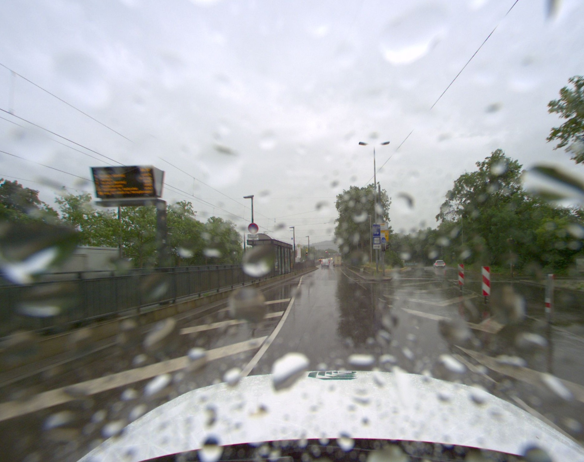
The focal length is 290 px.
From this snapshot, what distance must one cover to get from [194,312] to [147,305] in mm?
1314

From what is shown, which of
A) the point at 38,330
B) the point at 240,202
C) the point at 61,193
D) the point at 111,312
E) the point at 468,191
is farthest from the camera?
the point at 61,193

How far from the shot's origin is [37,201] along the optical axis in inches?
1506

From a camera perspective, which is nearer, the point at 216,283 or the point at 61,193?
the point at 216,283

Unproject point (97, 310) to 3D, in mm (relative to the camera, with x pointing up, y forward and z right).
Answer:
(-1472, 5767, -3504)

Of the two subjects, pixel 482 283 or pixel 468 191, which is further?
pixel 468 191

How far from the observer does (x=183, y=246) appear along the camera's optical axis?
60219 millimetres

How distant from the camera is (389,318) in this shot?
126 feet

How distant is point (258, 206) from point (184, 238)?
43.8 metres

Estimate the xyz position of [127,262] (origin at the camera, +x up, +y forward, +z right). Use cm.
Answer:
(-680, 6498, -3319)

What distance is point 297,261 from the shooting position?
32998mm

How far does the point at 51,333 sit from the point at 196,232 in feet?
185

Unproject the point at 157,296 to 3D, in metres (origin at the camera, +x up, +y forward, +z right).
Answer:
(-1.60, 7.53, -3.22)

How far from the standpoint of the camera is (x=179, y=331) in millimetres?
6717

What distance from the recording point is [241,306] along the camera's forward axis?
33.4 ft

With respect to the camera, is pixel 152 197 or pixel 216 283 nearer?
pixel 152 197

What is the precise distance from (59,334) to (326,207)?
18597mm

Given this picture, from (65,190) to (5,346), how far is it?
4095 centimetres

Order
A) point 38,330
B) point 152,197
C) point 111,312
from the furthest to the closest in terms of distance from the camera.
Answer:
point 152,197 → point 111,312 → point 38,330

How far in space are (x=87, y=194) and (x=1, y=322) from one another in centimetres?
4110

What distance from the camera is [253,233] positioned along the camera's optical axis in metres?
16.5

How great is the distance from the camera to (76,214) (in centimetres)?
3669

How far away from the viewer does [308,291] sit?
5588cm
